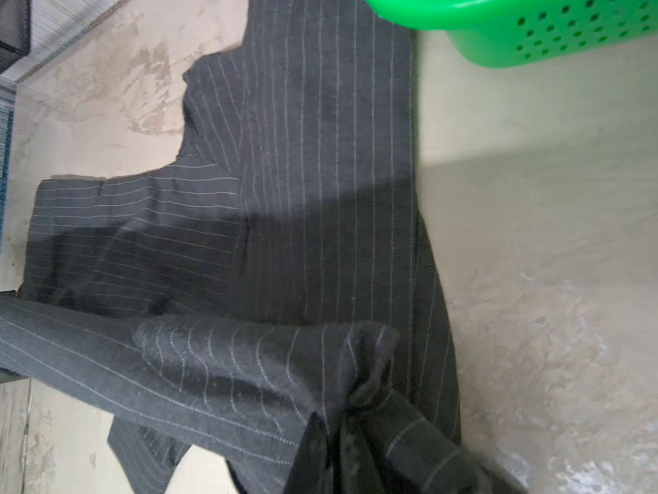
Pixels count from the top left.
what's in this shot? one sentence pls Dark grey fabric with thin light stripes lies on a scuffed pale surface, bunched up near the bottom at the gripper, with a perforated green plastic container partly visible at the top right.
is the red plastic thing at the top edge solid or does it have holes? It has holes, but it's green, not red.
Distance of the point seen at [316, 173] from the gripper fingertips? The point seen at [316, 173] is 155 mm away.
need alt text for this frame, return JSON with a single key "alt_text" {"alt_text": "Dark pinstriped fabric spread on a pale, worn surface, with part of a green plastic container at the top"}
